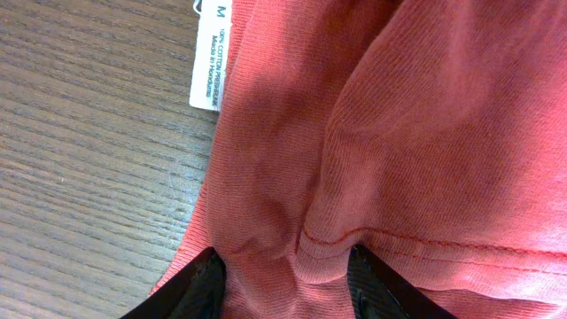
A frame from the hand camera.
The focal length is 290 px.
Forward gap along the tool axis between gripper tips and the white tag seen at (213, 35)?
Roughly 0.7 inches ahead of the tips.

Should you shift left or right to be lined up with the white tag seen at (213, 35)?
Left, that's it.

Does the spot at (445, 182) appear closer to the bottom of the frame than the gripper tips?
No.

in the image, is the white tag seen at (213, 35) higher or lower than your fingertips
In the image, the white tag seen at (213, 35) appears higher than the fingertips.

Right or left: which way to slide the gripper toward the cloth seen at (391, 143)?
The cloth seen at (391, 143)? right.

